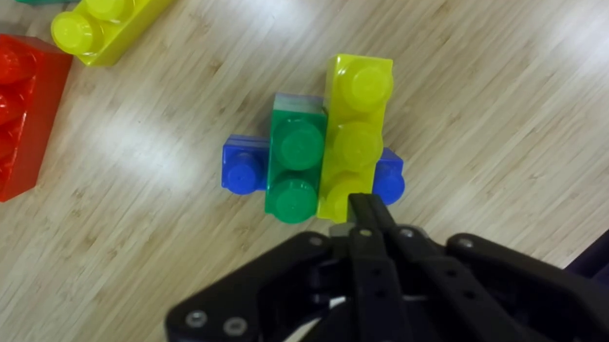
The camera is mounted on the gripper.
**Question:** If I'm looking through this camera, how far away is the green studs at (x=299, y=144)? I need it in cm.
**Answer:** 18.9

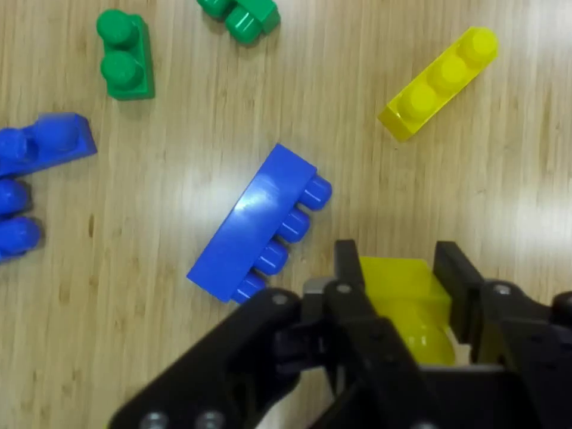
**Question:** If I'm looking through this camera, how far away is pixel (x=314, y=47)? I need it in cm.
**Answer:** 37.3

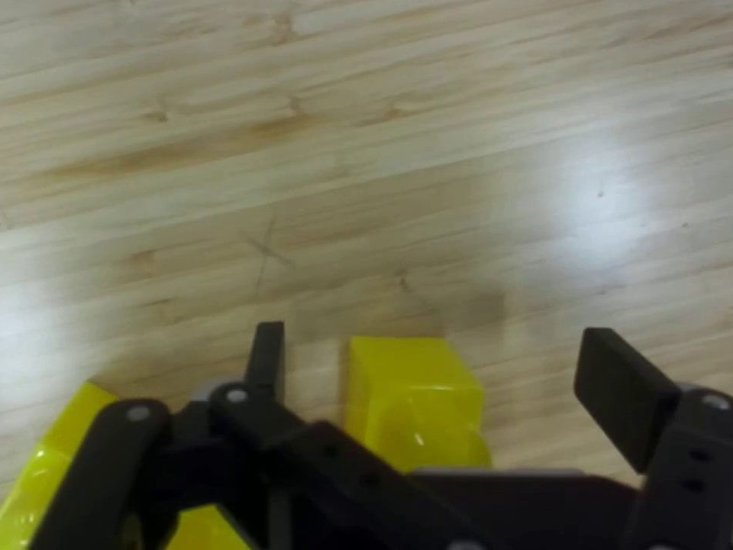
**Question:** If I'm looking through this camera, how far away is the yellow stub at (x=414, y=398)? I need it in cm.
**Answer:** 14.6

